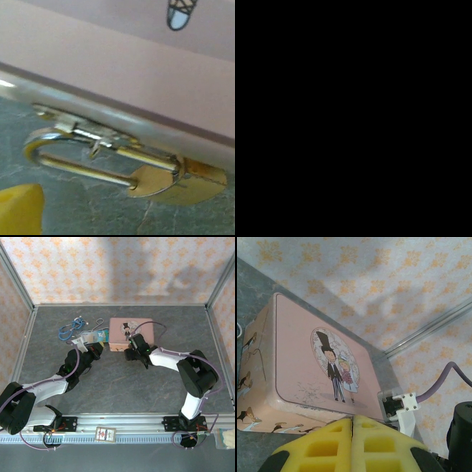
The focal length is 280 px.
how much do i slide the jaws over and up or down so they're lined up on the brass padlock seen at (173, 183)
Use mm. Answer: 6 millimeters right / 6 millimeters up
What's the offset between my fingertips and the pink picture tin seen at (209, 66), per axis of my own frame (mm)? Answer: 10 millimeters right / 54 millimeters up / 20 millimeters back
